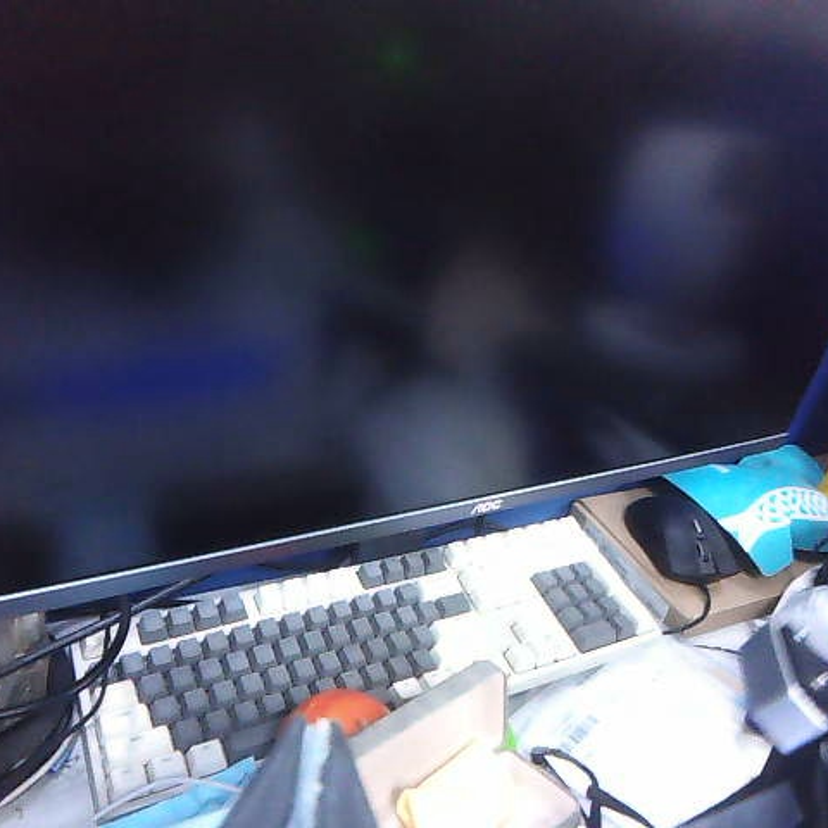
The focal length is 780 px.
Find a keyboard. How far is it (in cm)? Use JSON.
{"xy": [209, 673], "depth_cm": 53.9}
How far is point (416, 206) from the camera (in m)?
0.377
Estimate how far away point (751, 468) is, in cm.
82.3
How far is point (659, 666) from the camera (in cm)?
65.0
